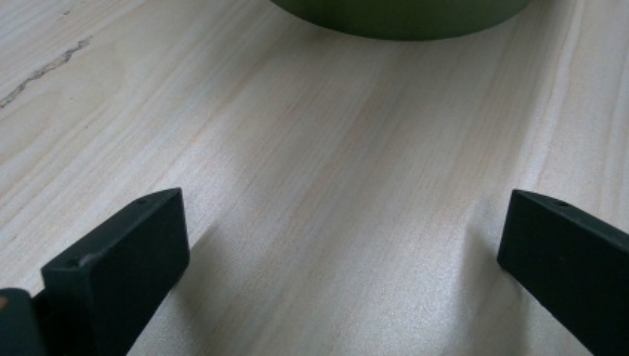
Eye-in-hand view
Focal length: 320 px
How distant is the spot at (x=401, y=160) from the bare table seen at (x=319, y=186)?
~1.2 inches
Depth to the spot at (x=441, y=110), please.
4.9 inches, roughly.
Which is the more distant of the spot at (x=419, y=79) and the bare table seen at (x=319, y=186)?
Farther: the spot at (x=419, y=79)
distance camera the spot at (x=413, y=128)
I'd say 4.7 inches.
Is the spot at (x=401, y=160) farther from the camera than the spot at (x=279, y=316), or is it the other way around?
The spot at (x=401, y=160) is deeper.
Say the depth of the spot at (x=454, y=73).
Around 5.2 inches.
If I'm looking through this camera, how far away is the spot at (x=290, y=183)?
Roughly 4.3 inches from the viewpoint.
